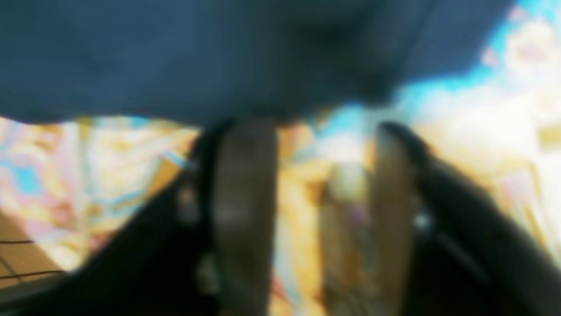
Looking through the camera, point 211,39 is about 0.152 m away.
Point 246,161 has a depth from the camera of 0.093 m.
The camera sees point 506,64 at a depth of 0.125 m.
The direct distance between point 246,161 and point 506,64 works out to 0.077 m.
